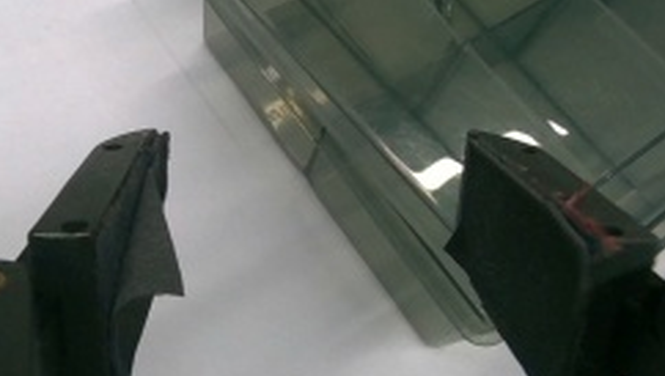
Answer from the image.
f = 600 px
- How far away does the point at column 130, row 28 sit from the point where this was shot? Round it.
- 0.20 m
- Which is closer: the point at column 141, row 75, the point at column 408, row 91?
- the point at column 408, row 91
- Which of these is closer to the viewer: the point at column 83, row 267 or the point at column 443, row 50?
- the point at column 83, row 267
